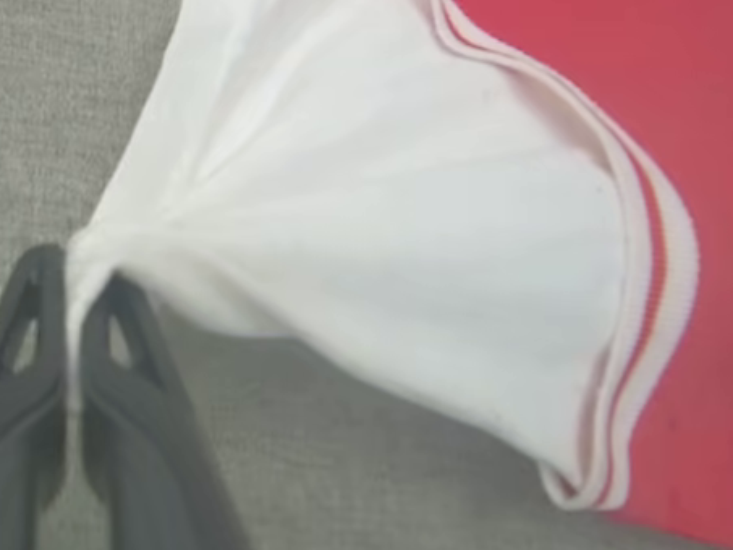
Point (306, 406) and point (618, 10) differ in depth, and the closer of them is point (306, 406).
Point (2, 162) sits 0.157 meters from the camera.
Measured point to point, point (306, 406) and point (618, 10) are 0.189 meters apart.
